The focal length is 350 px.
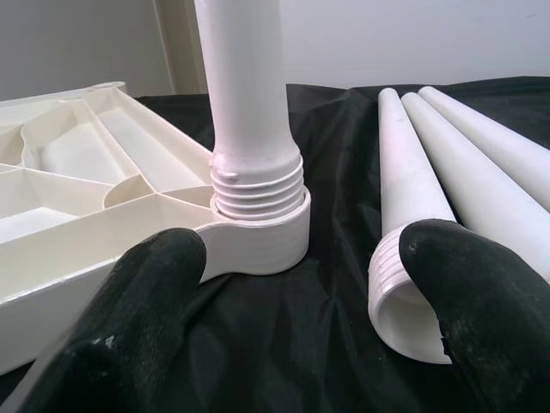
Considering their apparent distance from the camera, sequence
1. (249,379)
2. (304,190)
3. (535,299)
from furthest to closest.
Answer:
(304,190) → (249,379) → (535,299)

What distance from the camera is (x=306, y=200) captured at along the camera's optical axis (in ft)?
0.555

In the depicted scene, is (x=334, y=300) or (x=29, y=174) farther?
(x=29, y=174)

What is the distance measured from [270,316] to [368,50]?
0.469m

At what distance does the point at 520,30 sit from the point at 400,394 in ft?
1.764

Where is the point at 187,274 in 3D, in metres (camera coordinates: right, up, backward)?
(-0.021, -0.018, -0.084)

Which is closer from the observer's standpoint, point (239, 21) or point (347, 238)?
point (239, 21)

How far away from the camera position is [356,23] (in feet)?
1.634

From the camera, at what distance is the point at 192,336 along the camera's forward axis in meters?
0.141

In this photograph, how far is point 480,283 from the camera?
6.8 centimetres

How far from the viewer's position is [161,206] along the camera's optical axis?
0.584 feet

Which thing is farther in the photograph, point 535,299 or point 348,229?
point 348,229

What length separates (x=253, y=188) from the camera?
0.493 feet

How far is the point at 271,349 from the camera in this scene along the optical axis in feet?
0.433

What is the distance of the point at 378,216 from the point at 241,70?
0.120 meters

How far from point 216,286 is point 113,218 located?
5.9cm

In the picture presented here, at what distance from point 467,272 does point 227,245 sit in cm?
10.9

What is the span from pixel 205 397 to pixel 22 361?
0.072 m

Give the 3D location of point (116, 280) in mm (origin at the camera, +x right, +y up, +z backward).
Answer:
(-31, -16, -68)

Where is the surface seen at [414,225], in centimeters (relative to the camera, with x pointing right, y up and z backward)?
(3.8, -0.7, -9.6)

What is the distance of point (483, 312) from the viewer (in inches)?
2.56

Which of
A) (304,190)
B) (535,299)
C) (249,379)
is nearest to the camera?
(535,299)

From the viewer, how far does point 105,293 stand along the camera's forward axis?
0.065m
